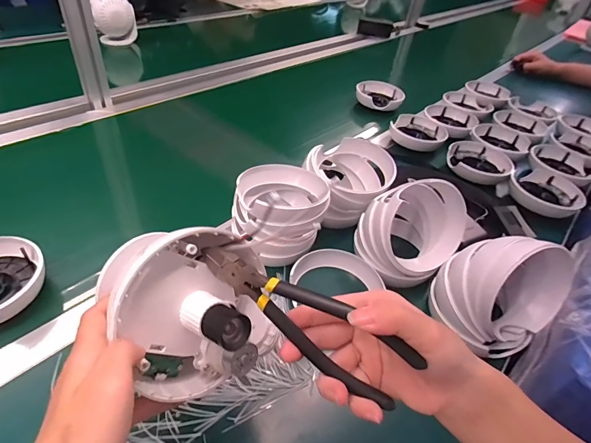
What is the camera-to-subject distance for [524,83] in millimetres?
1319

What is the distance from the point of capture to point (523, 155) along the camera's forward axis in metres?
0.761

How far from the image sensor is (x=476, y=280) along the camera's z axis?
0.385 m

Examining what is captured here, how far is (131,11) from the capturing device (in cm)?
104.5

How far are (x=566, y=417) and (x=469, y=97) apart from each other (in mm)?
820

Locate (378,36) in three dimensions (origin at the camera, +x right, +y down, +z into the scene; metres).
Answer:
(0.328, -0.729, 1.425)

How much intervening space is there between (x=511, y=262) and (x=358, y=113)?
649mm

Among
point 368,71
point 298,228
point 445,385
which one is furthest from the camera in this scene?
point 368,71

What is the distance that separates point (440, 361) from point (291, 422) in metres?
0.187

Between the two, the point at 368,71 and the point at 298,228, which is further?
the point at 368,71

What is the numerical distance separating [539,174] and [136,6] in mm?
1300

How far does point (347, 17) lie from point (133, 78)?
132.7cm

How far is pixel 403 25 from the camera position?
1.673 m

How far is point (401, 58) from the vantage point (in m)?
1.690

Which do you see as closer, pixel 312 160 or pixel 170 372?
pixel 170 372

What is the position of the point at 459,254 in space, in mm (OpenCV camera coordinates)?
(192, 38, 433)

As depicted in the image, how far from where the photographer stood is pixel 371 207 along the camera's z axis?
474 millimetres

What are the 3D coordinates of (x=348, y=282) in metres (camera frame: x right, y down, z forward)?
(0.071, 0.083, 0.494)

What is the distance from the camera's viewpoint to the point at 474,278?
1.274 ft

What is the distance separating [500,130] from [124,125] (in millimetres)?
838

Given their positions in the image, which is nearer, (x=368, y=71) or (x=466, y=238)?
(x=466, y=238)

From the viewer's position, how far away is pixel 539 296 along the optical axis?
41.5 centimetres

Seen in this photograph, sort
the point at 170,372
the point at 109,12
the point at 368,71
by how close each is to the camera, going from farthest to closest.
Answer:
the point at 368,71
the point at 109,12
the point at 170,372
